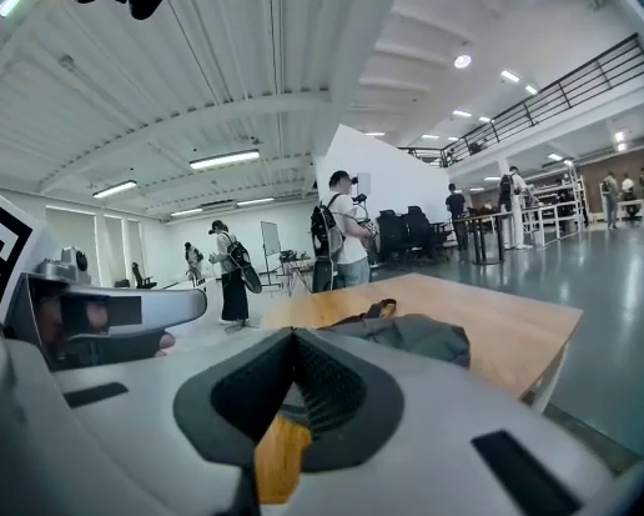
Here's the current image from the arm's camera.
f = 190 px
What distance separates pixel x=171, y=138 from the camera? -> roughly 199 cm
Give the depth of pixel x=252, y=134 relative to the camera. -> roughly 258 cm
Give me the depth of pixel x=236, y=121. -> roughly 213 cm
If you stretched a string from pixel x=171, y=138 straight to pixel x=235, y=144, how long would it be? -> roughly 109 cm
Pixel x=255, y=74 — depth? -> roughly 139 cm
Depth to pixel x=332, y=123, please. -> roughly 235 cm
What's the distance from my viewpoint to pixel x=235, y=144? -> roughly 272 cm
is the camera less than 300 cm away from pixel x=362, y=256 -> yes
